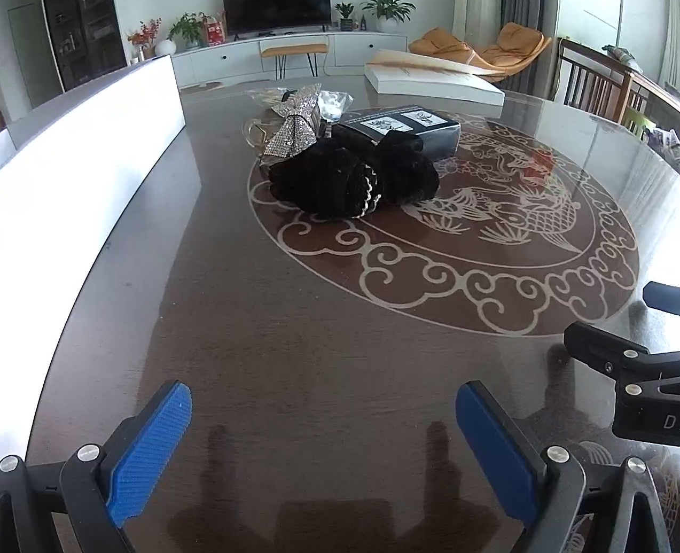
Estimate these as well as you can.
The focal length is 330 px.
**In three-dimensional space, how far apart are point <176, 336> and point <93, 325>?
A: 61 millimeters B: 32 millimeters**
A

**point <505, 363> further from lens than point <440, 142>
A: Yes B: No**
B

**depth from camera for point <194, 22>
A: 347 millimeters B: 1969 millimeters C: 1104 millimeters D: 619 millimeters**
B

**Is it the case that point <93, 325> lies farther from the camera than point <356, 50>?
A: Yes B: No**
B

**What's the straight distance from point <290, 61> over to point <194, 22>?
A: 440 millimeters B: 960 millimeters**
B

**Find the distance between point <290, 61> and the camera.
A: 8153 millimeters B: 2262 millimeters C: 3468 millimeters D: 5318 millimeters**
B

